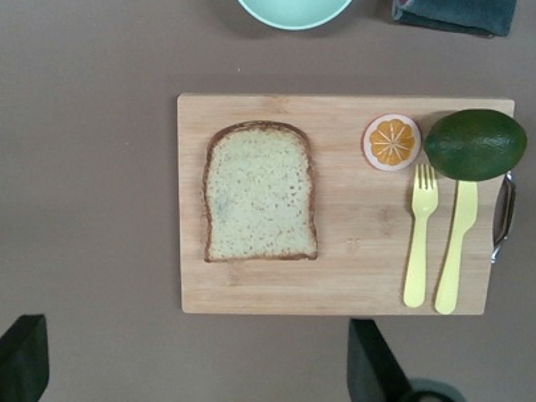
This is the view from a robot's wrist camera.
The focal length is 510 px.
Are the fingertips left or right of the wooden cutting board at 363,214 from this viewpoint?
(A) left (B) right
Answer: A
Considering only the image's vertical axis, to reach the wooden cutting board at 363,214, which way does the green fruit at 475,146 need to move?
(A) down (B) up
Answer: A
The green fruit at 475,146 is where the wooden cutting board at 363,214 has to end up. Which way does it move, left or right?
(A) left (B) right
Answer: B
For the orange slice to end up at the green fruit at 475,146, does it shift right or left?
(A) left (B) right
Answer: B
